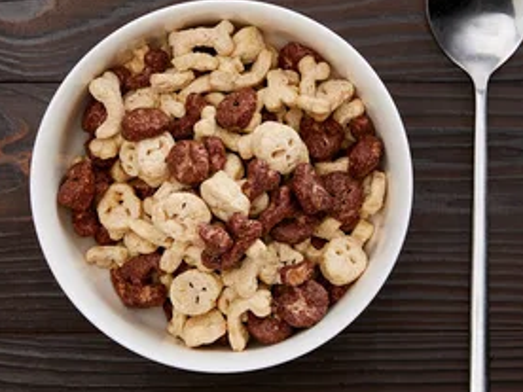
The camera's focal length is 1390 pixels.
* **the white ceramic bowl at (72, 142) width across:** 144 millimeters
